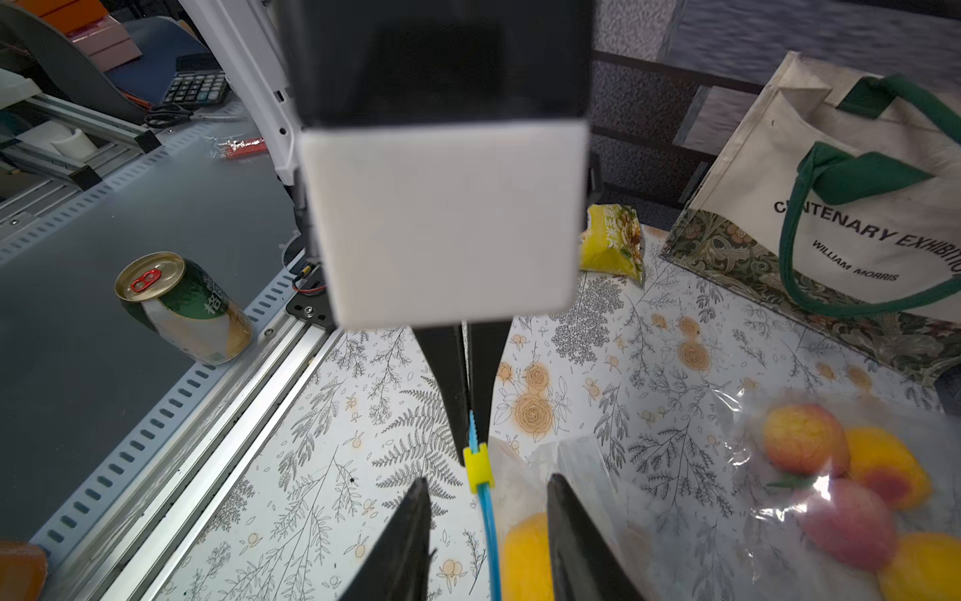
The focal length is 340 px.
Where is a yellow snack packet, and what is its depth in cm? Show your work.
Location: (612, 241)
Endpoints: (612, 204), (612, 273)
Span in the image = 273 - 204 = 69 px
Real span ≈ 10.0 cm
Distance = focal length × real span / span in the image = 340 × 10.0 / 69 = 49.3 cm
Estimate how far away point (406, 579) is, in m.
0.070
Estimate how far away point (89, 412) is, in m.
0.351
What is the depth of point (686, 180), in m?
0.536
